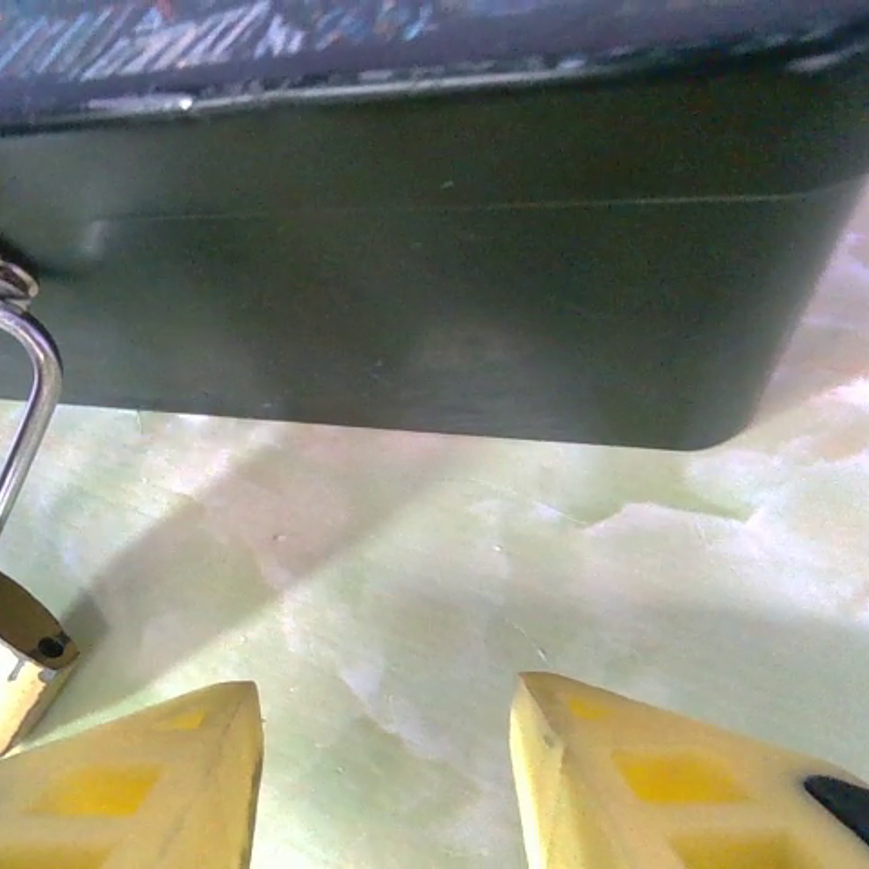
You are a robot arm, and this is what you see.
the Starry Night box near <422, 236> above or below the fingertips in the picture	above
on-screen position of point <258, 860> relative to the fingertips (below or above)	below
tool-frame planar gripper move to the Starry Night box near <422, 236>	right: 0.4 cm, up: 5.9 cm
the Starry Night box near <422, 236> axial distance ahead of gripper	1.2 cm
